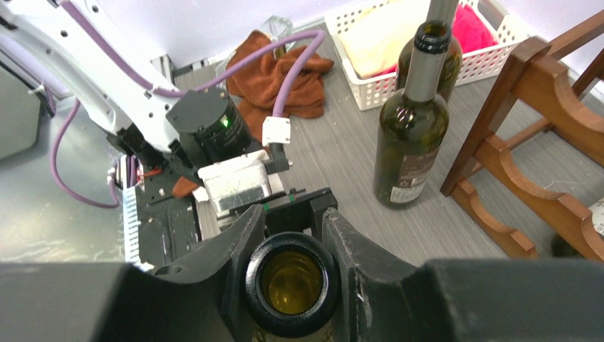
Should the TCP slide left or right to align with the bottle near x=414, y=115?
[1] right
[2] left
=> [1]
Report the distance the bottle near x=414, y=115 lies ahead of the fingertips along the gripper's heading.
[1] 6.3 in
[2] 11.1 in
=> [1]
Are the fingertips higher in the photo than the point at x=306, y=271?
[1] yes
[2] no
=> [1]
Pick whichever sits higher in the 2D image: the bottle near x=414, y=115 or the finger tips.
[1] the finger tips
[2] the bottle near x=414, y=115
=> [2]
